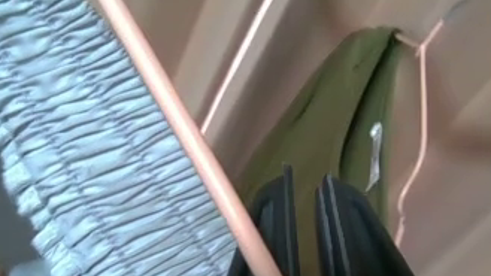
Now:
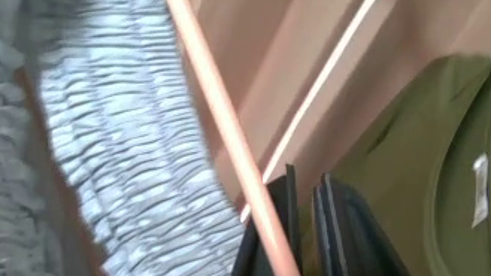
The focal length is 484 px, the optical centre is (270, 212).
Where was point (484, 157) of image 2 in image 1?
[379, 123]
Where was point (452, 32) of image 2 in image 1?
[367, 5]
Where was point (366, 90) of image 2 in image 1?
[286, 65]
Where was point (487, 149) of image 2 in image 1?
[382, 116]
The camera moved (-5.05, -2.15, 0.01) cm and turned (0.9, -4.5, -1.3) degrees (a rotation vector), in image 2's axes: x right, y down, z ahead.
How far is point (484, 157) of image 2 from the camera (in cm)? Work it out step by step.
In image 1: (379, 123)
Lens distortion: small
With the camera's turn undone = (379, 123) rotated by (-0.9, 4.5, 1.3) degrees = (421, 132)
Disparity in x = 421 - 484 = -63 px
Pixels from centre = 421 - 270 = 151 px
Depth = (focal length * move right - pixels from centre * move ahead) / disparity = (484 * (-5.05) - 151 * 0.01) / (-63) = (-2444.2 - 1.51) / (-63) = -2445.71 / (-63) = 38.8 cm
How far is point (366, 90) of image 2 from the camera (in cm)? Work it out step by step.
In image 1: (286, 65)
Lens distortion: small
With the camera's turn undone = (286, 65) rotated by (-0.9, 4.5, 1.3) degrees = (327, 73)
Disparity in x = 327 - 366 = -39 px
Pixels from centre = 327 - 270 = 57 px
Depth = (focal length * move right - pixels from centre * move ahead) / disparity = (484 * (-5.05) - 57 * 0.01) / (-39) = (-2444.2 - 0.57) / (-39) = -2444.77 / (-39) = 62.7 cm
